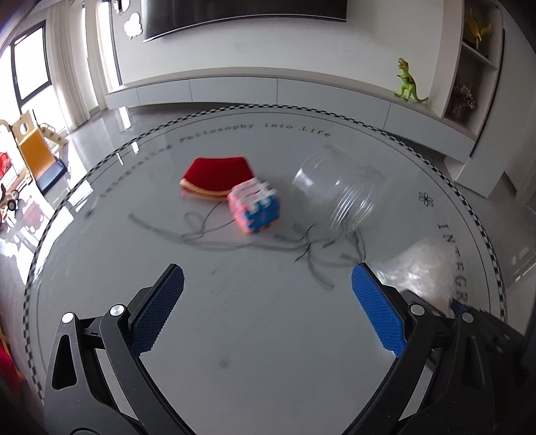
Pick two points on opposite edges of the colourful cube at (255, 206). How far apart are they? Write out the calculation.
True size ≈ 5.2 cm
Edges: (244, 181), (265, 227)
Size in the image = √((265 - 244)² + (227 - 181)²) = 51 px
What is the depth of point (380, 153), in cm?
33.7
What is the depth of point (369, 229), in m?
0.221
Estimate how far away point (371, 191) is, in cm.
17.0
